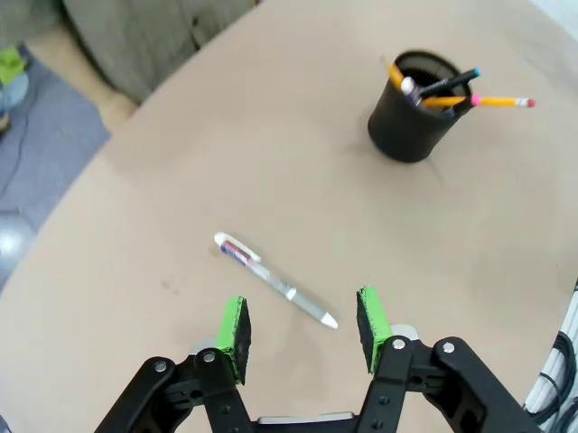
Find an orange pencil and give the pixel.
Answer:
(492, 101)

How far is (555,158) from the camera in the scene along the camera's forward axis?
1.160 ft

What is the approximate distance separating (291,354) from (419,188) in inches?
8.50

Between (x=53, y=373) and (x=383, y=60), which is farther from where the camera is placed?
(x=383, y=60)

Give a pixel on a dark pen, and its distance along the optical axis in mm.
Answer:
(447, 83), 265 mm

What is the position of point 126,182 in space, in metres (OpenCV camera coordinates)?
(-0.175, -0.042, 0.324)

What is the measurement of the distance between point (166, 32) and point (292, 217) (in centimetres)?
36.4

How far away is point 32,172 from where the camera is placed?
1.223 meters

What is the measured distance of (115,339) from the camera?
11.13 inches

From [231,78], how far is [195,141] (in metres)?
0.093

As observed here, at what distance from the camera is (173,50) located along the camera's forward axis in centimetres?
45.9

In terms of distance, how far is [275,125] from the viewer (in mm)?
345

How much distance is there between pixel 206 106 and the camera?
1.147ft

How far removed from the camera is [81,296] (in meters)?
0.291

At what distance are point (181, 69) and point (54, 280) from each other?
294mm

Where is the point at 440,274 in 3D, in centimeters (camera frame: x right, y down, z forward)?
(15.7, 5.5, 31.0)

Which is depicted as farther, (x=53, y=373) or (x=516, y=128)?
(x=516, y=128)

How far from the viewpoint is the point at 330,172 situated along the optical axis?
333 mm
